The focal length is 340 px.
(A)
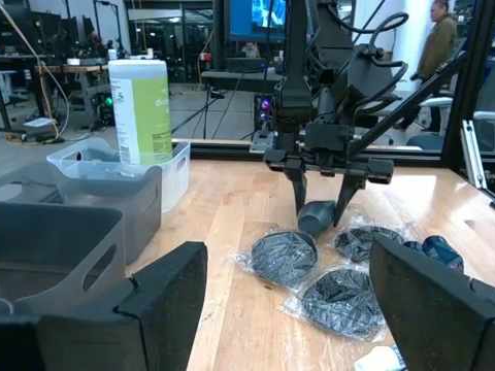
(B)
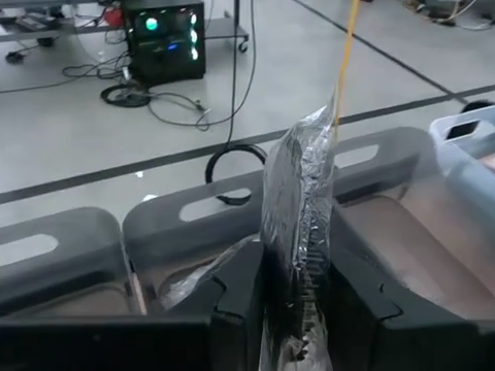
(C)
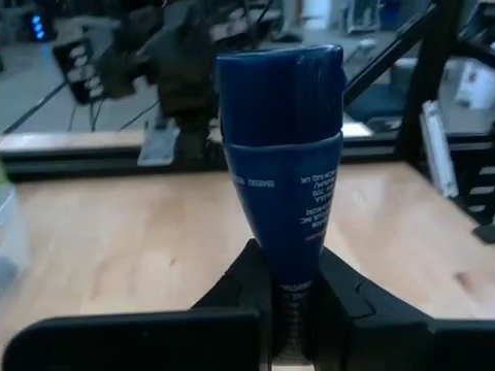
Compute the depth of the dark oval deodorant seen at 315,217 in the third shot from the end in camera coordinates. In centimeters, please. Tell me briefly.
Depth: 43.8 cm.

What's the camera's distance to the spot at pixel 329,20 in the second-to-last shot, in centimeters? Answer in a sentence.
The spot at pixel 329,20 in the second-to-last shot sits about 362.3 cm away.

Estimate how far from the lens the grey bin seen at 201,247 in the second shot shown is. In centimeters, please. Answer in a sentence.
The camera is 27.4 cm from the grey bin seen at 201,247 in the second shot shown.

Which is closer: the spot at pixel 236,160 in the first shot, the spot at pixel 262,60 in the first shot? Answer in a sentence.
The spot at pixel 236,160 in the first shot is the nearer one.

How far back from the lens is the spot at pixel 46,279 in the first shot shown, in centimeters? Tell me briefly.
Around 37.4 cm.

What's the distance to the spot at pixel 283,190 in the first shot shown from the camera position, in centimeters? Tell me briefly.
Looks like 60.9 cm.

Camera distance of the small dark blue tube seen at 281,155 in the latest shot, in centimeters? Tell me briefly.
Depth: 6.8 cm.

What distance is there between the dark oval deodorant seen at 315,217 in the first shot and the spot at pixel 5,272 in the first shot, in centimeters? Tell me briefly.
About 37.4 cm.

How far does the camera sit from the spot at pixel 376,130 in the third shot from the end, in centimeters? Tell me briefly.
72.2 cm from the camera.

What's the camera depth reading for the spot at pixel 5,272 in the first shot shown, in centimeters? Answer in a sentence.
That's 38.3 cm.

